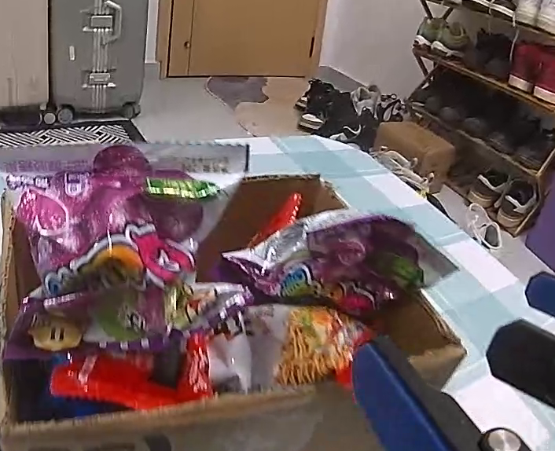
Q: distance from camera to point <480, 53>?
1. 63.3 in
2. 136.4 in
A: 1. 63.3 in
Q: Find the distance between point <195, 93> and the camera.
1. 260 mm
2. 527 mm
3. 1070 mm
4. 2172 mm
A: 4. 2172 mm
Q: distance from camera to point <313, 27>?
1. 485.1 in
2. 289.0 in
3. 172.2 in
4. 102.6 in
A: 4. 102.6 in
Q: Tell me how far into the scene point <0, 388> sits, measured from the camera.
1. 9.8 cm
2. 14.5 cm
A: 2. 14.5 cm
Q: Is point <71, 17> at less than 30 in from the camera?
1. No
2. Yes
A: 1. No
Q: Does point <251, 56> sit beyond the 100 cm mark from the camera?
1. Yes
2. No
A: 1. Yes
